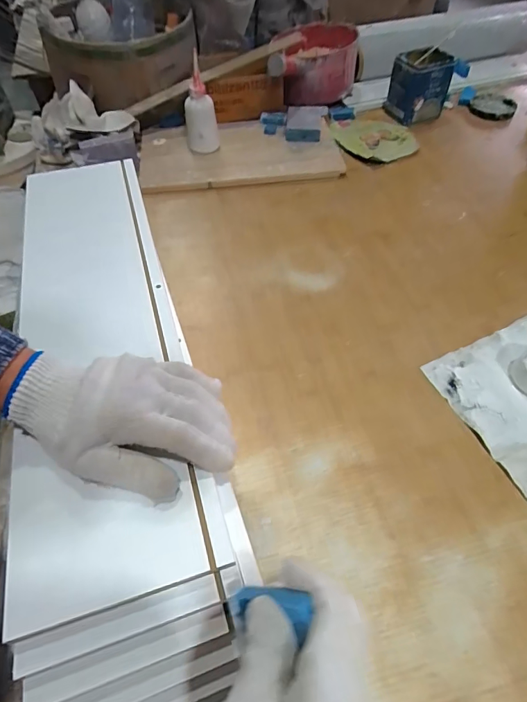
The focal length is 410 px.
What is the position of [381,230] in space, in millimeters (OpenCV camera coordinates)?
(200, -204, 697)

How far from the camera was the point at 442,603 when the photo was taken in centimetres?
37.4

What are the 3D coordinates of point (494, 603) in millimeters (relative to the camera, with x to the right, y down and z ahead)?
(209, 229, 374)

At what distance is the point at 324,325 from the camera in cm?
57.9

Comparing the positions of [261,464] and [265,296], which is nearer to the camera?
[261,464]

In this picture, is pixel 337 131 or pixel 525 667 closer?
pixel 525 667

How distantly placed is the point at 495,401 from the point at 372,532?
22.6cm

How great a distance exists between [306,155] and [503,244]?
39.9 centimetres

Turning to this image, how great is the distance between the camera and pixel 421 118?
88.3cm

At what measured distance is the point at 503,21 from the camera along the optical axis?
0.975 meters

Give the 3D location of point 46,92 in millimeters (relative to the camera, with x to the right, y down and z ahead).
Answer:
(-675, -807, 1286)

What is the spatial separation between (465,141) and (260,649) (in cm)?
100.2

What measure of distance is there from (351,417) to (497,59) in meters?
1.056

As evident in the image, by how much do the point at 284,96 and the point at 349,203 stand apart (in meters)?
0.360

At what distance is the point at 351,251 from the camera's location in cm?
66.9

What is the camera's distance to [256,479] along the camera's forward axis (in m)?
0.445

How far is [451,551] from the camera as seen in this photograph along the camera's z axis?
1.307 ft

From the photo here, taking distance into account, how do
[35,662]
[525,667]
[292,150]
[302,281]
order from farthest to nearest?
[292,150], [302,281], [525,667], [35,662]

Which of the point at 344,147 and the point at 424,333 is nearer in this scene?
the point at 424,333

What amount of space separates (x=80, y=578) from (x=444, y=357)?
46.1cm

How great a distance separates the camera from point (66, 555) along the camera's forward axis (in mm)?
274

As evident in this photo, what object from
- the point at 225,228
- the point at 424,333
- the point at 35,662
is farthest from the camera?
the point at 225,228

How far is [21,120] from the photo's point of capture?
4.814 feet
